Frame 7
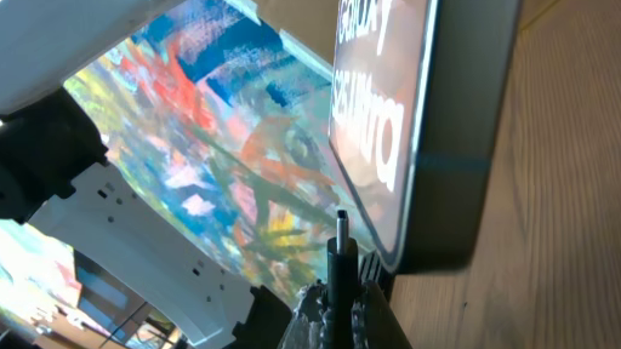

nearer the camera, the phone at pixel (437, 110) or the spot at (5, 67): phone at pixel (437, 110)
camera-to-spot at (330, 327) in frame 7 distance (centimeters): 7.4
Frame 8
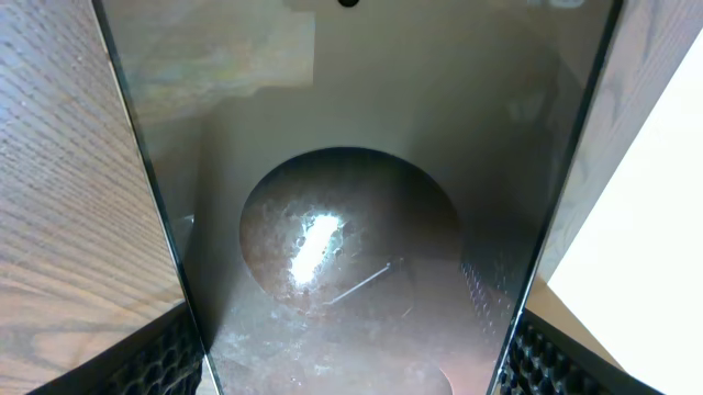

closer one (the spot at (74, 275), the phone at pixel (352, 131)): phone at pixel (352, 131)
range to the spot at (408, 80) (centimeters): 6.9
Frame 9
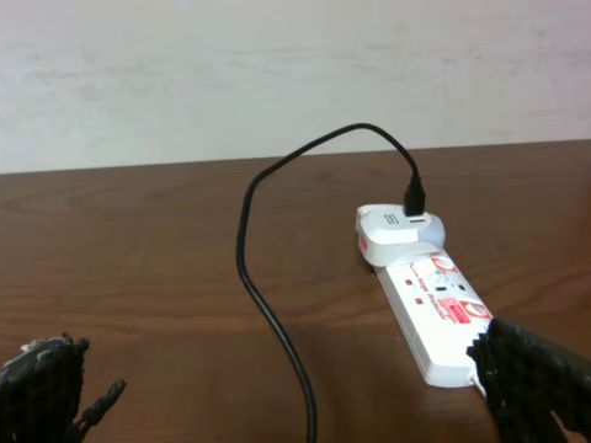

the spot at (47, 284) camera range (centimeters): 36.8
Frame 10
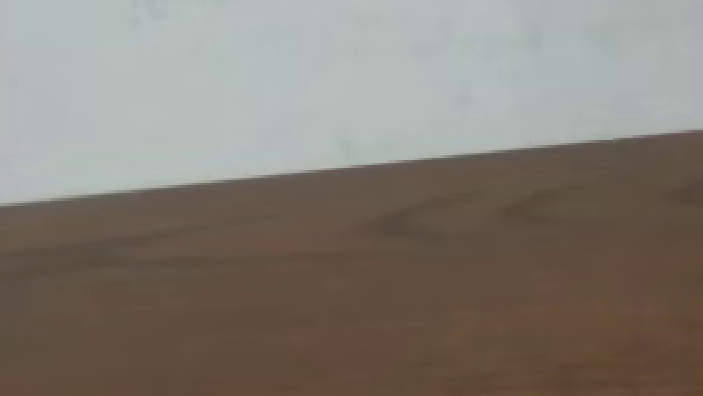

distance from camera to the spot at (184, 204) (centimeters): 61.2
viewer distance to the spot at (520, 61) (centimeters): 58.8
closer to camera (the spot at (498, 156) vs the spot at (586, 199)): spot at (586, 199)
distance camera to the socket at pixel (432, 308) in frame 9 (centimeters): 30.8
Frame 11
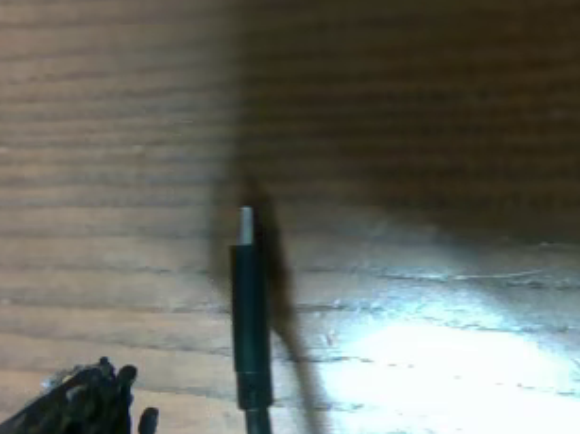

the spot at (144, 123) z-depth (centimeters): 12.4
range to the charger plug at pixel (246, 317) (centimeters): 11.8
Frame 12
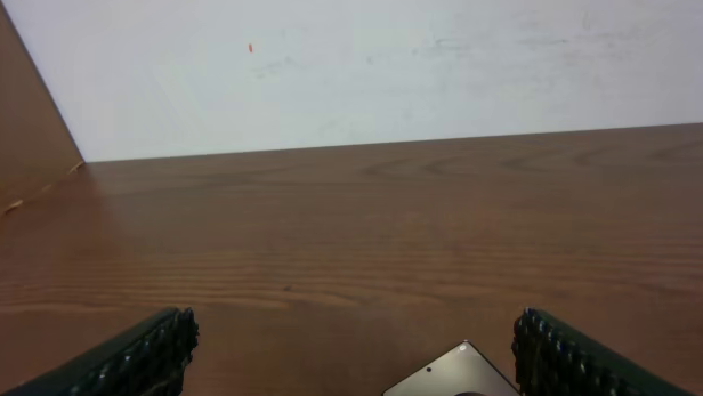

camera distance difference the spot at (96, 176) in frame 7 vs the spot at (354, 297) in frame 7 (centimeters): 25.2
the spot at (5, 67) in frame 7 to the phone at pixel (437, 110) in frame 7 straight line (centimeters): 30.8
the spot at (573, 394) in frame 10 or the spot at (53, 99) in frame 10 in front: spot at (573, 394) in frame 10
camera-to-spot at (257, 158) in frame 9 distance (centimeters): 61.9
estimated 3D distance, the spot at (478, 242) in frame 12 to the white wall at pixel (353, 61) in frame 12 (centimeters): 33.2
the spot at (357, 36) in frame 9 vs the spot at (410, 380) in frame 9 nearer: spot at (410, 380) in frame 9
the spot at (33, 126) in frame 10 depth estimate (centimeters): 62.8
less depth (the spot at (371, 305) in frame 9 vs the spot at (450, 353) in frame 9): spot at (450, 353) in frame 9
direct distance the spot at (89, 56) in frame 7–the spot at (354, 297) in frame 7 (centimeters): 25.6
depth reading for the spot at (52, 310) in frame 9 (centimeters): 34.0
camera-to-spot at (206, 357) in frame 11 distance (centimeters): 13.5
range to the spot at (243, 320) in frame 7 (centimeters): 38.0
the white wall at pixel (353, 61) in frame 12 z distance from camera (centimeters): 55.3
